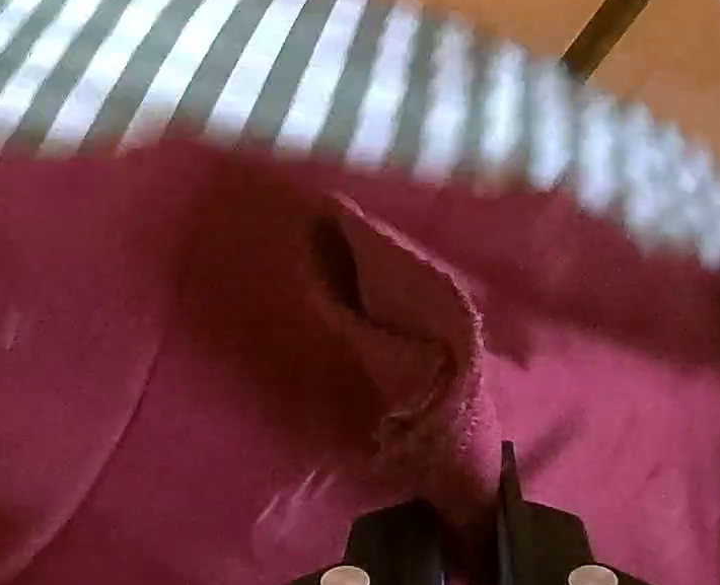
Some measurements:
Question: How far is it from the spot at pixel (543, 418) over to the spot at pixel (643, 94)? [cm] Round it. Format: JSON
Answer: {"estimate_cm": 27}

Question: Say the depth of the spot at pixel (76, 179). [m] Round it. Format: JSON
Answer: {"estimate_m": 0.18}

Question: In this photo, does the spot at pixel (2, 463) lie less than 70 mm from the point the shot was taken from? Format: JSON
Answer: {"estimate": false}

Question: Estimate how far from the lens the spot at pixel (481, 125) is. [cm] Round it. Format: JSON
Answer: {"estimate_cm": 28}

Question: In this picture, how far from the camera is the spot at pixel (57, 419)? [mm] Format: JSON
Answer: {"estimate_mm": 141}

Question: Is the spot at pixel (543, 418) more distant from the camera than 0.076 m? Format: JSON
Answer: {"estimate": true}

